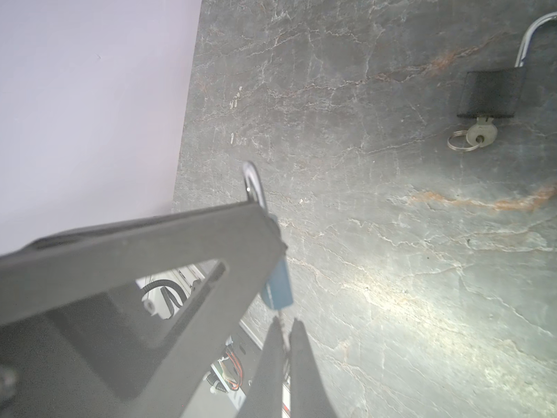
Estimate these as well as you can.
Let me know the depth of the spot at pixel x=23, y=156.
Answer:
The depth is 15.2 in.
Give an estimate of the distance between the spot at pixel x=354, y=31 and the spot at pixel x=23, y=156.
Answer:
20.5 in
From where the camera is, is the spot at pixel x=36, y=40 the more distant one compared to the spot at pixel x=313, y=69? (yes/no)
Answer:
yes
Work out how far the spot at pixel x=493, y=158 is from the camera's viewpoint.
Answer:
Looks like 6.4 in.
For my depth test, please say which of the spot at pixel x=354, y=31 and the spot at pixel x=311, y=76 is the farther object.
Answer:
The spot at pixel x=311, y=76, I'd say.
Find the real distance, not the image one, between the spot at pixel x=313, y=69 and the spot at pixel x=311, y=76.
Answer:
~0.3 in
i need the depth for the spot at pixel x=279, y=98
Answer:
Looks like 11.6 in.
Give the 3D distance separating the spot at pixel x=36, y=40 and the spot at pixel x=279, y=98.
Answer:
~14.4 in
